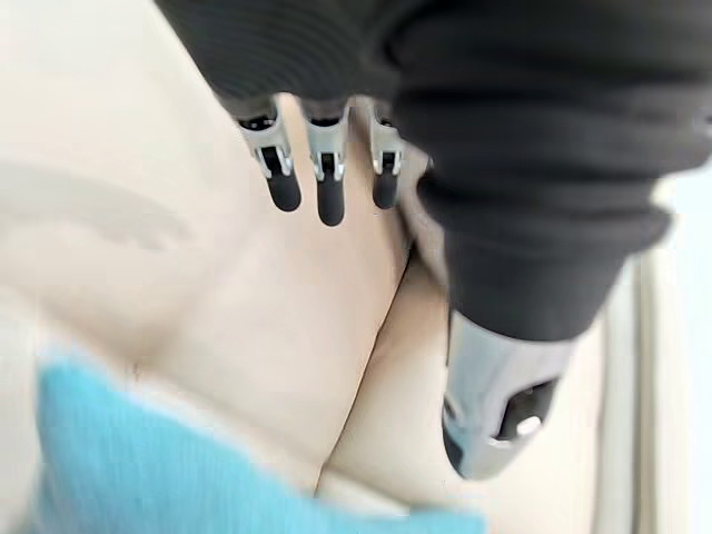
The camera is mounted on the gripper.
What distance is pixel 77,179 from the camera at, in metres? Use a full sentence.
The depth of pixel 77,179 is 0.196 meters.
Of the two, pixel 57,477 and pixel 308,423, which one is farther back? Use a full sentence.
As for pixel 57,477 and pixel 308,423, the farther away is pixel 308,423.
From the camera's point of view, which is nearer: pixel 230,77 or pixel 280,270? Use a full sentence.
Between pixel 230,77 and pixel 280,270, the lens is nearest to pixel 230,77.
